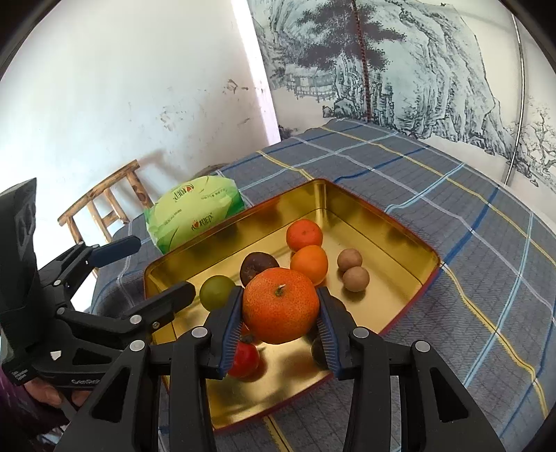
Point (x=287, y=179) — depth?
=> 0.359 m
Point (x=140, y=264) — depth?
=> 0.272 m
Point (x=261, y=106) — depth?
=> 0.939 m
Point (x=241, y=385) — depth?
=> 0.147 m
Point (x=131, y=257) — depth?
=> 0.289 m
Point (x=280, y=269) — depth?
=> 0.112 m
